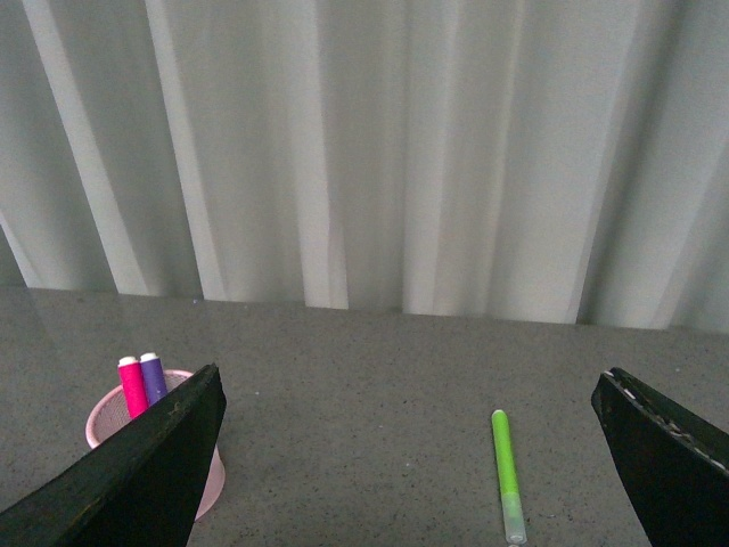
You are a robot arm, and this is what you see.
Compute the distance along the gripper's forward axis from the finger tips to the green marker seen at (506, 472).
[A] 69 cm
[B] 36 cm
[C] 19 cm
[C]
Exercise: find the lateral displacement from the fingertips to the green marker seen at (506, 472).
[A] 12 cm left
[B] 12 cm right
[B]
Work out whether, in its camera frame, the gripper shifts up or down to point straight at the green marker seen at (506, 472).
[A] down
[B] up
[A]
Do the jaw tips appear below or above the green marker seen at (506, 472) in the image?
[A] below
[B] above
[B]
